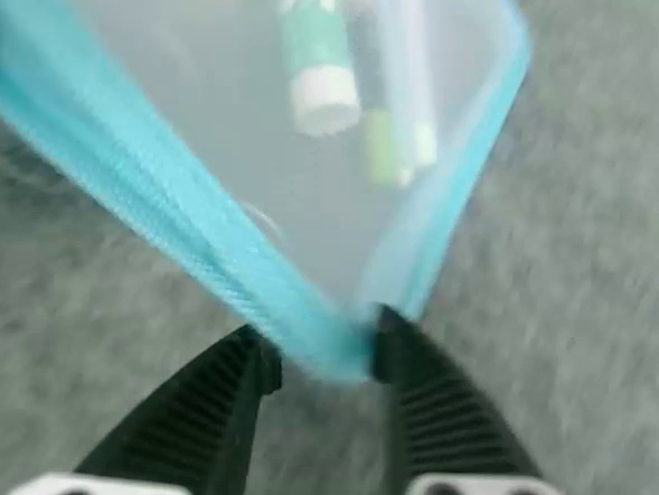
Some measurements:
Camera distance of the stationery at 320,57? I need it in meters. 0.189 m
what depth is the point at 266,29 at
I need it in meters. 0.182 m
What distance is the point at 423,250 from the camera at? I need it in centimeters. 19.2 cm
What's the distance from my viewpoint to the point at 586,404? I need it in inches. 8.4 in
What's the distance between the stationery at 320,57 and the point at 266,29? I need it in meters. 0.022 m
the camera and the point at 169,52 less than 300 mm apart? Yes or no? yes
